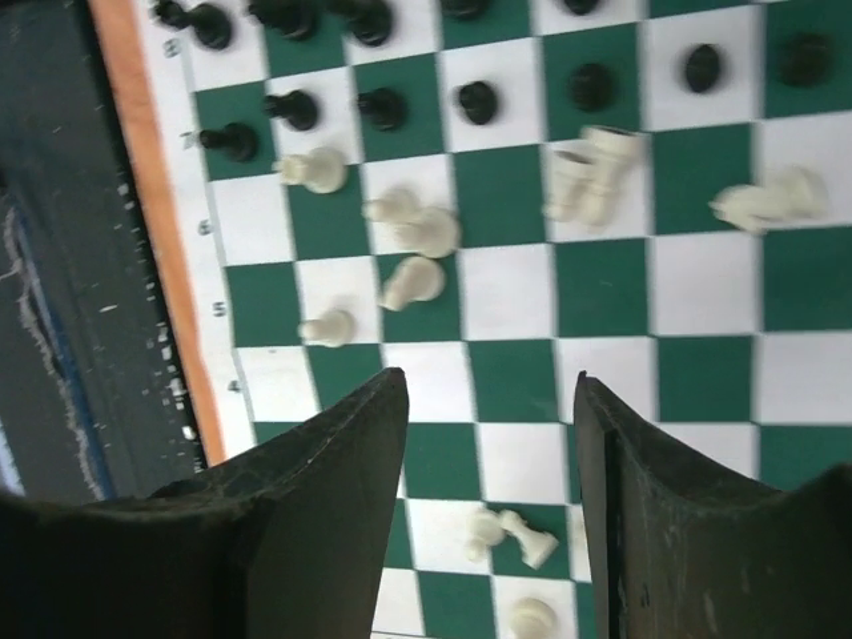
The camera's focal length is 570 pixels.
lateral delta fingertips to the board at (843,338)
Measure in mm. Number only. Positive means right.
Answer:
+124
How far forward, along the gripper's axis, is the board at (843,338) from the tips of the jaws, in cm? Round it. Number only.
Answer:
4
